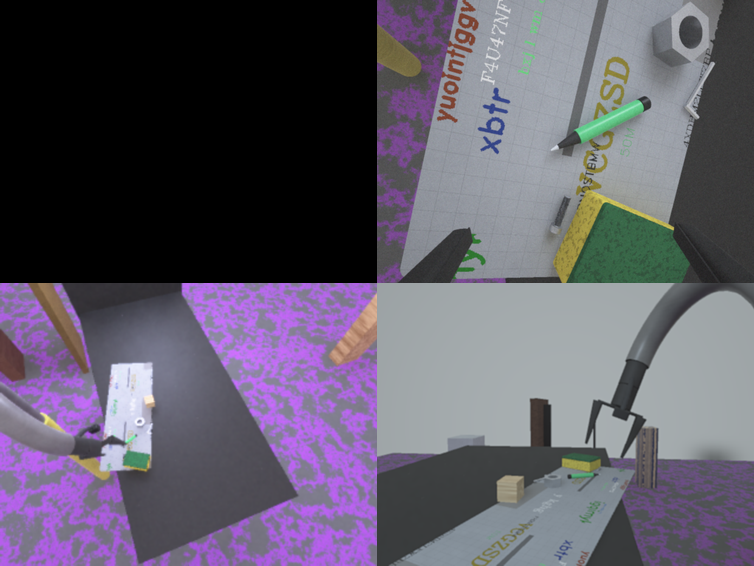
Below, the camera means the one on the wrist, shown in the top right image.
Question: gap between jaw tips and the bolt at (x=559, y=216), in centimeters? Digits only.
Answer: 6

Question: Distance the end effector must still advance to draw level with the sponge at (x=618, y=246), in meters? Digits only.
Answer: 0.04

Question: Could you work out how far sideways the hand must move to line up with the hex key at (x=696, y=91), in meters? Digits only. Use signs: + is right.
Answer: +0.12

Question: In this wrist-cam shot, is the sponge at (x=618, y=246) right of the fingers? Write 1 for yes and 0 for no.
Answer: 1

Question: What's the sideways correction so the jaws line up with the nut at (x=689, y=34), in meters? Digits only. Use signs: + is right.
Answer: +0.10

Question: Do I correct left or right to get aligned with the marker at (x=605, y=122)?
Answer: right

